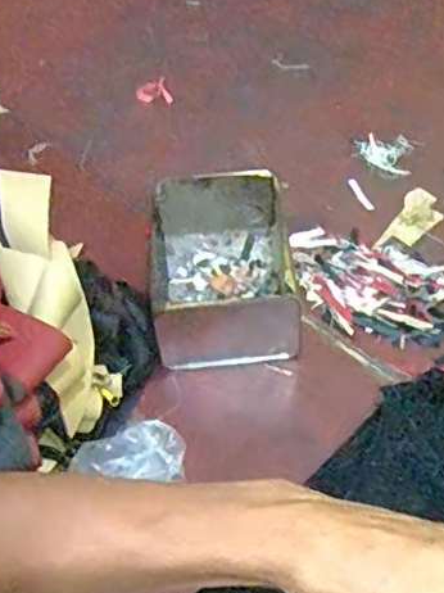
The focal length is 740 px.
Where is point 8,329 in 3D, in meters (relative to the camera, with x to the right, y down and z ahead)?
(-0.202, 0.031, 0.700)

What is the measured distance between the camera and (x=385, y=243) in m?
1.045

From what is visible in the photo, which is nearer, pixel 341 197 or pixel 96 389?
pixel 96 389

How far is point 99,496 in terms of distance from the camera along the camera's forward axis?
1.142 feet

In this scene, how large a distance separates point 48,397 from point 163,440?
0.156 meters

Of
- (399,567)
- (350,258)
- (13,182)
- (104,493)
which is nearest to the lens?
(399,567)

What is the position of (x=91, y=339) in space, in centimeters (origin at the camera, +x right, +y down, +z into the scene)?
(-14.2, 4.7, 80.8)

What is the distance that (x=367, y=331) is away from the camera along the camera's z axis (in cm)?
92.2

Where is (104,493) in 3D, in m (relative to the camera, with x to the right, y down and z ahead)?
(-0.055, 0.092, 0.349)

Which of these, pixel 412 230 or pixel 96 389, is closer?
pixel 96 389

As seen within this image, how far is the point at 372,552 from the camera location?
324 mm

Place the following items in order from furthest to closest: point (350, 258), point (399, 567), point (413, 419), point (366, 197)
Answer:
point (366, 197), point (350, 258), point (413, 419), point (399, 567)

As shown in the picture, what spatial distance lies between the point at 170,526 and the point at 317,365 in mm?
584

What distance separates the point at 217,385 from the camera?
909 mm

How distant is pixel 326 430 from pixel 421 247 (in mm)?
304

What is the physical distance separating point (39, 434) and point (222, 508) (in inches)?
16.63

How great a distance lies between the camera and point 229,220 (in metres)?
1.049

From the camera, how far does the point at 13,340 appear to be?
700 mm

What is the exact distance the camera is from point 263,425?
3.009ft

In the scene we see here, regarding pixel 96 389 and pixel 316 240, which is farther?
pixel 316 240

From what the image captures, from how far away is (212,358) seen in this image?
901mm

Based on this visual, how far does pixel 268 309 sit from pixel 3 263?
31.1cm

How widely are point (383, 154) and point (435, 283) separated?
0.297 m
